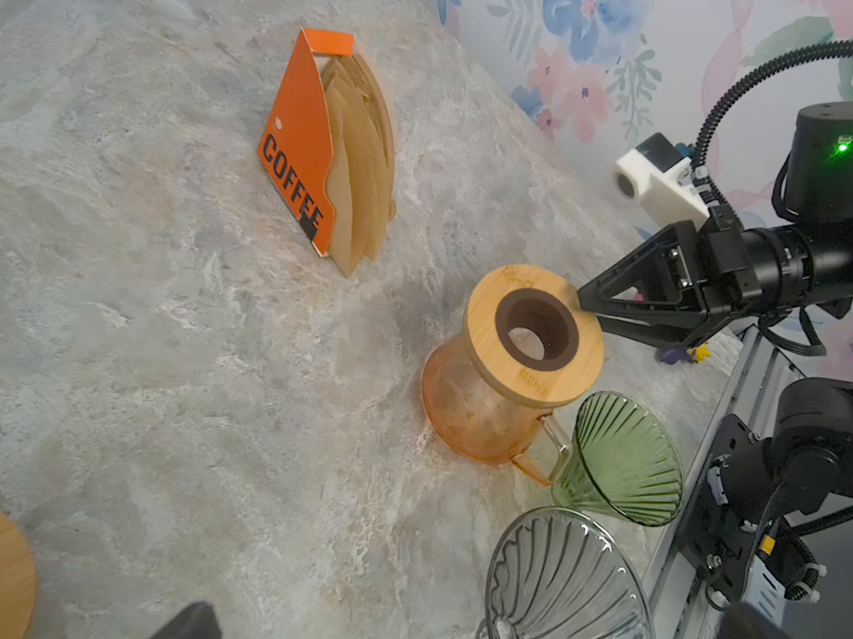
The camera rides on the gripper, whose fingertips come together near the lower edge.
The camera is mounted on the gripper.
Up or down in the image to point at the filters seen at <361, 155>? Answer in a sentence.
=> To line up on the filters seen at <361, 155>, the camera view shows the gripper should go up.
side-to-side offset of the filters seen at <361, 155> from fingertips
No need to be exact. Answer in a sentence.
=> Relative to the jaws, the side-to-side position of the filters seen at <361, 155> is 82 mm to the left.
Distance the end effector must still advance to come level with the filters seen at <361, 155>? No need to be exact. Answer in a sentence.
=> In the gripper's forward direction, the gap from the tips to the filters seen at <361, 155> measures 351 mm.
